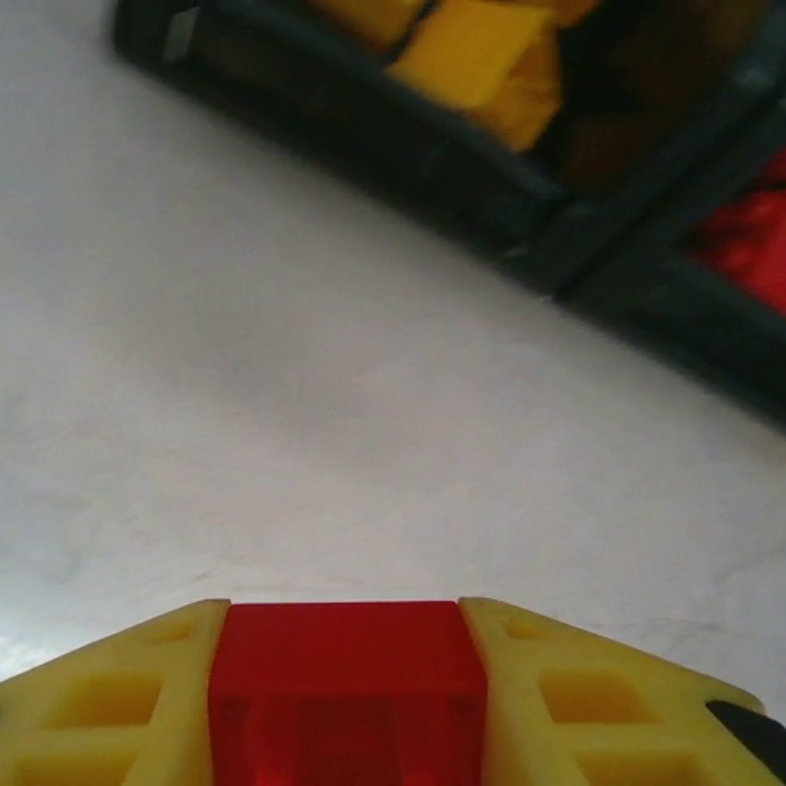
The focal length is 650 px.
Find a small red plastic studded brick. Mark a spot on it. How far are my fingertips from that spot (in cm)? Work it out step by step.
Where the fingertips would meet: at (346, 638), depth ≈ 9.3 cm
Small red plastic studded brick: at (347, 664), depth ≈ 7.2 cm
Ahead = object depth − fingertip depth = 7.2 − 9.3 = -2.1 cm
Right of the fingertips ≈ 0.0 cm
Down from the fingertips ≈ -0.5 cm
Total distance = √(ahead² + right² + down²) = √((-2.1)² + 0.0² + (-0.5)²) = 2.2 cm
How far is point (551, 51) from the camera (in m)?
0.160
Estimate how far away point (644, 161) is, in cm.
13.1
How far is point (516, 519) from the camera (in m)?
0.197
